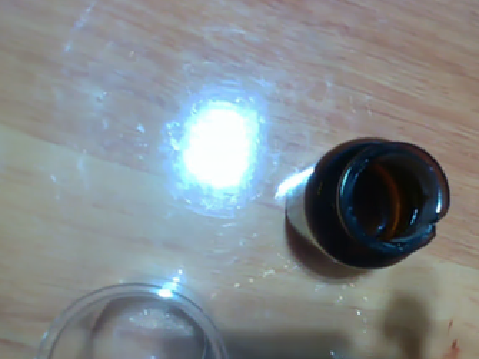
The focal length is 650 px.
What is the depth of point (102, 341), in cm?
32.6
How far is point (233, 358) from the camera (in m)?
0.335
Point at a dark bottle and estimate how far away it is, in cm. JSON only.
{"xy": [368, 205], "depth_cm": 24.9}
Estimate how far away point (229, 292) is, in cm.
33.4
